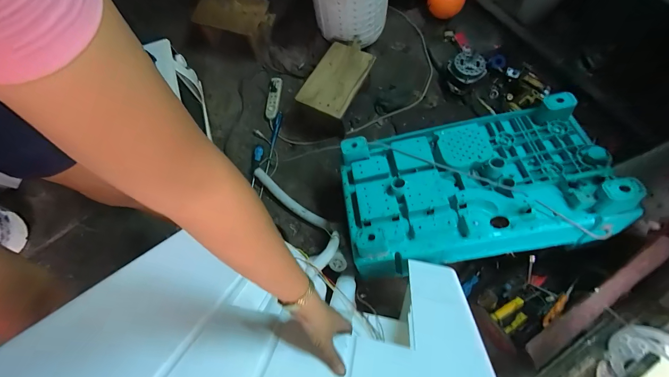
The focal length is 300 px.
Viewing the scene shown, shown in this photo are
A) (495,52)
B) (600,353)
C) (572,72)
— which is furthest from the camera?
(495,52)

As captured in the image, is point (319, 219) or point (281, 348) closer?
point (281, 348)

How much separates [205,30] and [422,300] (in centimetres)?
136.8

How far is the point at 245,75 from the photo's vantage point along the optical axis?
1.316 metres

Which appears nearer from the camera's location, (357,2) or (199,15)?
(357,2)

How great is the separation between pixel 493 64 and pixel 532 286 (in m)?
0.864

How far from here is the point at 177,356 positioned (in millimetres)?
437

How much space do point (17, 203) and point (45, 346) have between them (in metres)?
1.189

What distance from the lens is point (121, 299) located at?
0.526 meters

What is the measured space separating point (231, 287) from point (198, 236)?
0.966ft

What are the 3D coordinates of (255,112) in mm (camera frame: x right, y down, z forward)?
(-333, -319, 1273)

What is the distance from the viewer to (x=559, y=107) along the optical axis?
84.7 cm

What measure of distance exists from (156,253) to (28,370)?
0.272m

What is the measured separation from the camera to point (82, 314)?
48.5cm

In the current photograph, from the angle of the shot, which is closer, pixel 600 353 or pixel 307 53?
pixel 600 353

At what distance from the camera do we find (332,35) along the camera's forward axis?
1.230 m

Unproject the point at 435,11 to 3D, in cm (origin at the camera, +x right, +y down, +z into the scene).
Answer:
(45.9, -79.9, 136.9)

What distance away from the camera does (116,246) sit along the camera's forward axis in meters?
1.143

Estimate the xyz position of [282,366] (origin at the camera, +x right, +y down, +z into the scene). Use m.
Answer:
(-0.075, 0.258, 0.438)

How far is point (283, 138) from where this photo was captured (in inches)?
47.45

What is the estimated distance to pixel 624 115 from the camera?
119.5cm

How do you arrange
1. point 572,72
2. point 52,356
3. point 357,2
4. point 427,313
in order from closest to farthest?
point 52,356, point 427,313, point 357,2, point 572,72

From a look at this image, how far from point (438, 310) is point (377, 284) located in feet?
1.614
